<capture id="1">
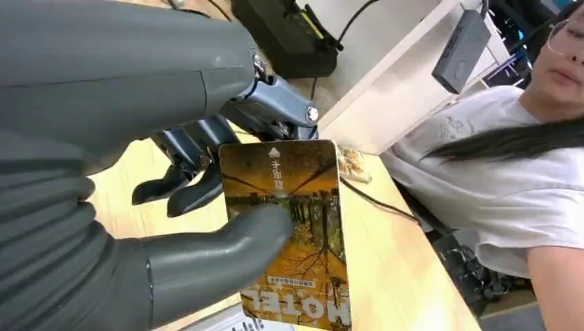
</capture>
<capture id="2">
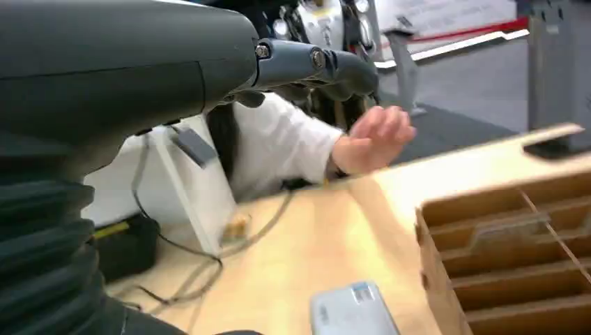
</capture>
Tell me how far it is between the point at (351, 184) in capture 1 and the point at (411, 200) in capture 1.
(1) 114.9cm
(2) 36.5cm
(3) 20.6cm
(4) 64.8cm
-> 3
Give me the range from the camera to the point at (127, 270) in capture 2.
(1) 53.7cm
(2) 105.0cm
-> 1
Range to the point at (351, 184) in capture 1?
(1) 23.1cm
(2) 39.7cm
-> 2
